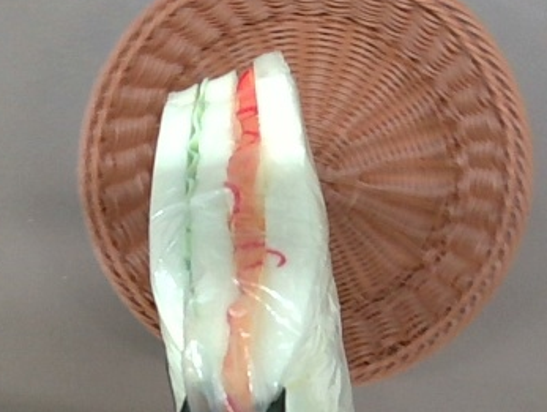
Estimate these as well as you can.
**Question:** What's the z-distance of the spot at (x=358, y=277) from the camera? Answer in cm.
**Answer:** 45.0

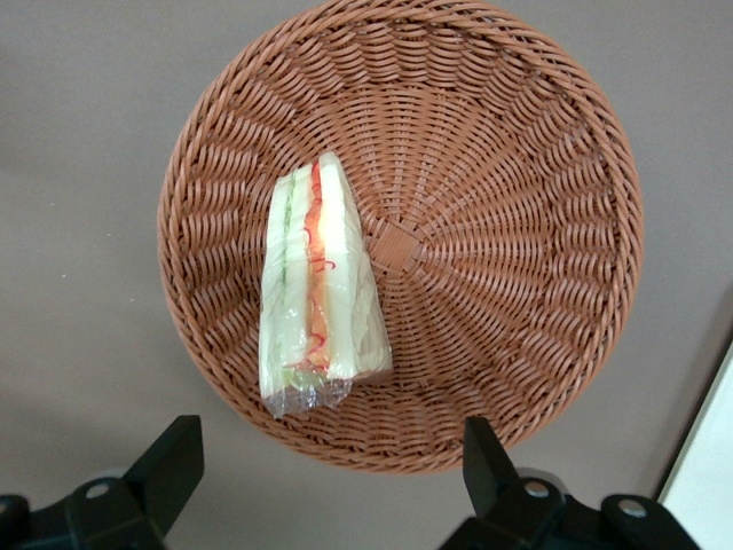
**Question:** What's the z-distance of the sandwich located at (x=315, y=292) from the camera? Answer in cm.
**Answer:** 22.5

